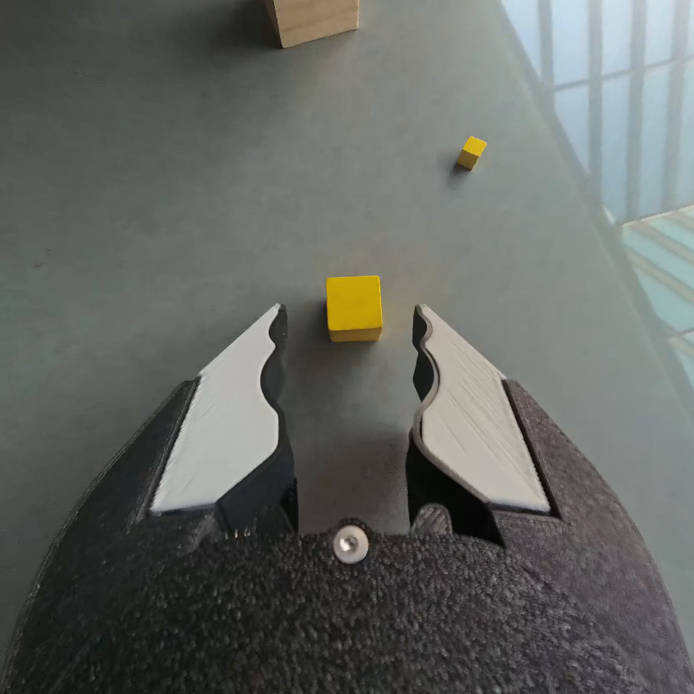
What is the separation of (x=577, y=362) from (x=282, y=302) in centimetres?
15.3

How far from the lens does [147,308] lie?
16.6 cm

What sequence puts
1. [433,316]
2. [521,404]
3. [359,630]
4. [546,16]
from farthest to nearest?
[546,16], [433,316], [521,404], [359,630]

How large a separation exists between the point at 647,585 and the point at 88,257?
237mm

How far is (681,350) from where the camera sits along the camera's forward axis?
0.16 m

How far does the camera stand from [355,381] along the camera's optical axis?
0.16m

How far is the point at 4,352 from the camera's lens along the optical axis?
163 mm

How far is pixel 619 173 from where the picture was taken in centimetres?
17.8

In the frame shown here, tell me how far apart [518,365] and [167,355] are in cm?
17.6

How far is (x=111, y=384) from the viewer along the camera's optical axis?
0.523ft

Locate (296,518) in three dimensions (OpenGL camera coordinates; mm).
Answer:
(-23, -78, -148)

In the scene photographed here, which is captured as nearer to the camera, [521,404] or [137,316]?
[521,404]

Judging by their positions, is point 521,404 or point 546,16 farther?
point 546,16

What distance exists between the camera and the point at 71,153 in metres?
0.18

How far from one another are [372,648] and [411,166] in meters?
0.20

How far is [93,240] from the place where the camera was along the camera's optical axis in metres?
0.17

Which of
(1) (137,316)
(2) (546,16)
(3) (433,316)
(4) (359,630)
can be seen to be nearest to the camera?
(4) (359,630)

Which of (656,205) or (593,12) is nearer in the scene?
(656,205)

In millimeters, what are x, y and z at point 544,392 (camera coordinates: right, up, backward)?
(98, -22, -156)

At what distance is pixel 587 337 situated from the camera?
0.529 ft

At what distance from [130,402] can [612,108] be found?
1.044 ft

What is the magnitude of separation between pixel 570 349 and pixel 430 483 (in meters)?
0.13

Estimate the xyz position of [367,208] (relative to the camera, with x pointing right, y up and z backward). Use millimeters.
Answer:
(12, 78, -176)
